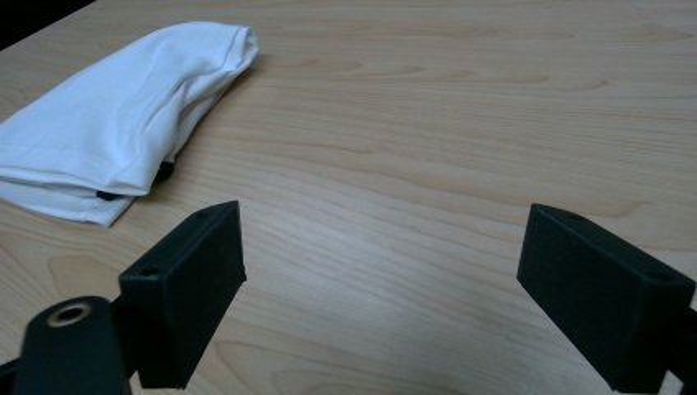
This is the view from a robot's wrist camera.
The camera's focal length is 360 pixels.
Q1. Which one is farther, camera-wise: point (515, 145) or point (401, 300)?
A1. Point (515, 145), it's more distant.

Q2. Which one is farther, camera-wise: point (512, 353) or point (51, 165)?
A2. Point (51, 165), it's more distant.

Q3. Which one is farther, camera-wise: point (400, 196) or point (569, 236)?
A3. Point (400, 196), it's more distant.

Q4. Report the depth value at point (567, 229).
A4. Depth: 3.1 in.

